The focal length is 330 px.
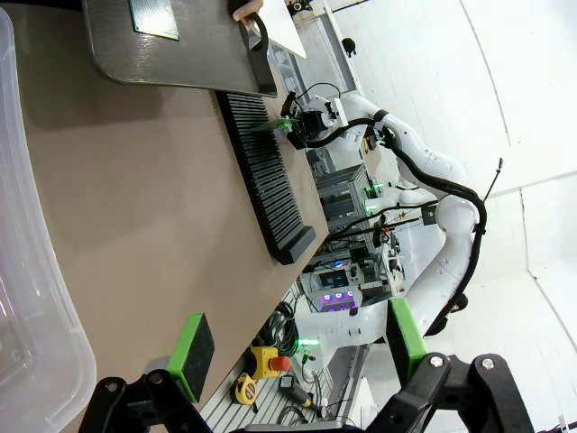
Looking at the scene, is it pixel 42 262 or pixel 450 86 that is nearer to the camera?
pixel 42 262

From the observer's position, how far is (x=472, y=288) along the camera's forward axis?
396.3 cm

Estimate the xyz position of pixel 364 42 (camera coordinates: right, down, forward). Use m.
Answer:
(0.927, -2.168, 3.498)

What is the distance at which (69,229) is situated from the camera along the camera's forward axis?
11.75 inches

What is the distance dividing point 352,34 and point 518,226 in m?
3.24

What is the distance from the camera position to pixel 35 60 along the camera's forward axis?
0.27 metres

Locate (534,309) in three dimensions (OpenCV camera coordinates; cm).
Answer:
(274.3, 98.9, 282.3)

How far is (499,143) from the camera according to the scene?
3.32 meters

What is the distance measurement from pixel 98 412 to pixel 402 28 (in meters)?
4.21

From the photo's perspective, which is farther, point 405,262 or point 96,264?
point 405,262

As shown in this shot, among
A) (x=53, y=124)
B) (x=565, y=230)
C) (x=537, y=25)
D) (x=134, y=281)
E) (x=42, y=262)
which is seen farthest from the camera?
(x=565, y=230)

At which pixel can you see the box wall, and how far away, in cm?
(27,271), 19.5 cm

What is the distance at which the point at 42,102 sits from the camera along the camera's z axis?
28.0 cm

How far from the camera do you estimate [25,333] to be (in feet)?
0.72

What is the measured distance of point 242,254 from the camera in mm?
600

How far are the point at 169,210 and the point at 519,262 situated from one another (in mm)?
4661

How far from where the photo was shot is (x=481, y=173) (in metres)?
3.53

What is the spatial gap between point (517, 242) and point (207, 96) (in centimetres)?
442.6
